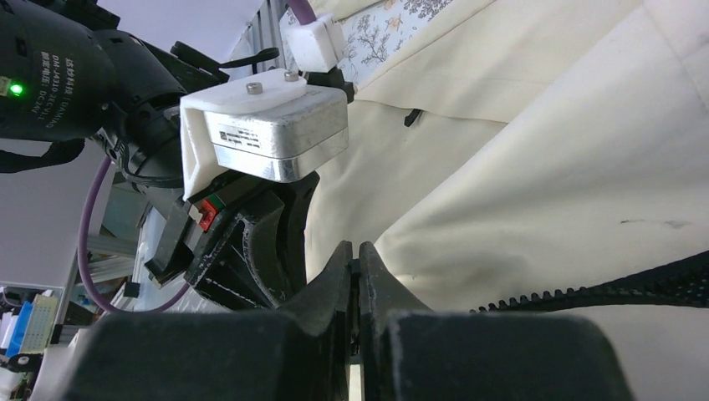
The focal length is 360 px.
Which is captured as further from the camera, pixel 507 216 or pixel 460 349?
pixel 507 216

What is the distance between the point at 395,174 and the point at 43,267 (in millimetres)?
2252

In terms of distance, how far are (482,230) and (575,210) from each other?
0.039 metres

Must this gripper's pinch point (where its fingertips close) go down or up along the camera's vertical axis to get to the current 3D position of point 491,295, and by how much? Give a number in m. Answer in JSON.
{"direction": "down", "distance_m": 0.024}

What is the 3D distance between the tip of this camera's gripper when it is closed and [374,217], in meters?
0.101

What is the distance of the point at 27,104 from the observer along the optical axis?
0.133 metres

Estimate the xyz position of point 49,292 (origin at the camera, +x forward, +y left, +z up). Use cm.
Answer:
(181.6, 156.6, -44.7)

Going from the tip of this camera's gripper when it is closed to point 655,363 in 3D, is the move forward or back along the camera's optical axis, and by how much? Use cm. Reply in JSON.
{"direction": "back", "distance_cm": 2.6}

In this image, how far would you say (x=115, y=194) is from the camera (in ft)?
8.359

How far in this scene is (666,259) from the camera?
130 mm

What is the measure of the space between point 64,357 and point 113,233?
1826 mm

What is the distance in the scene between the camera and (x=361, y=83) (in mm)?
320

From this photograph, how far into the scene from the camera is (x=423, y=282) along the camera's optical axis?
0.584 feet

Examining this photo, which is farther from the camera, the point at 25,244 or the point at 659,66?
the point at 25,244

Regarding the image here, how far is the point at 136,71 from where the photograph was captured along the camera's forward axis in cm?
18.6

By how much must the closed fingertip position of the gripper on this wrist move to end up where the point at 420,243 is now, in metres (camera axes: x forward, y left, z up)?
(0.026, -0.031, 0.000)

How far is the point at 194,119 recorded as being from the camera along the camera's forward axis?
12.7 cm

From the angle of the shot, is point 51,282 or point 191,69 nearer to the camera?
point 191,69

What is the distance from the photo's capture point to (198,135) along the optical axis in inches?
5.14

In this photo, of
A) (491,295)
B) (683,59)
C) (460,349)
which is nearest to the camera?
(460,349)

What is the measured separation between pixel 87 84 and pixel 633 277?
0.769 feet

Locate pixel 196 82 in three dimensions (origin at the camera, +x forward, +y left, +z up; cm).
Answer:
(31.9, 14.4, 10.9)

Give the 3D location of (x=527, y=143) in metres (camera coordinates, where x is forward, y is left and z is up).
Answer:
(0.148, -0.070, 0.025)

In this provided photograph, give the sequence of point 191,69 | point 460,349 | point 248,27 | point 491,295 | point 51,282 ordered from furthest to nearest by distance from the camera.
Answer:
point 51,282, point 248,27, point 191,69, point 491,295, point 460,349

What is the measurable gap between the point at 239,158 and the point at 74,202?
2.482m

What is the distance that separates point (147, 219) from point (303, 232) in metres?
0.725

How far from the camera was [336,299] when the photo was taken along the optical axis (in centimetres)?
8.6
